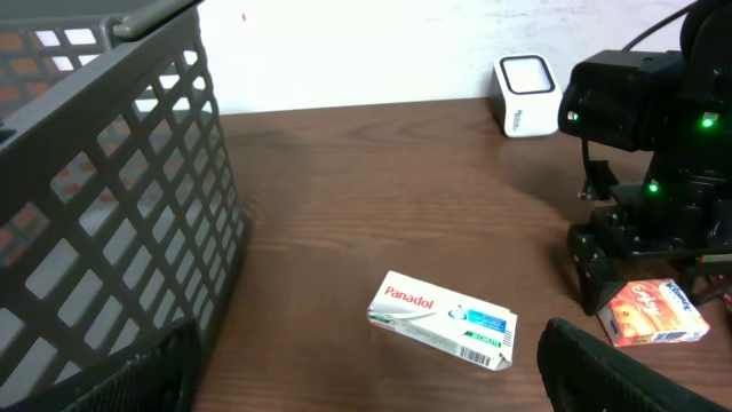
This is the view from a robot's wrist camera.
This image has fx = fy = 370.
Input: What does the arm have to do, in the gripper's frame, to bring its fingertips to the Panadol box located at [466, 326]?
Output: 86 mm right, 167 mm down, 177 mm forward
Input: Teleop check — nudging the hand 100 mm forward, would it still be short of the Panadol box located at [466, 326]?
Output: yes
